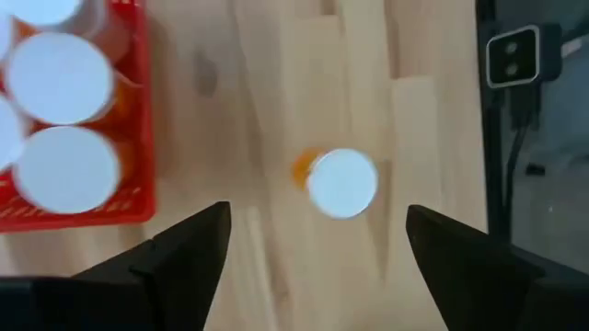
Input: From the red basket near (130, 208), is the gripper toward the left or right edge of the image?
(A) left
(B) right
Output: B
Input: How should the gripper move sideways to line up with the white cap near (342, 180): to the left or to the right?
(A) left
(B) right
Output: B
Input: do the fingertips overshoot the white cap near (342, 180) when the gripper goes 10 cm forward?
(A) Yes
(B) No
Output: A
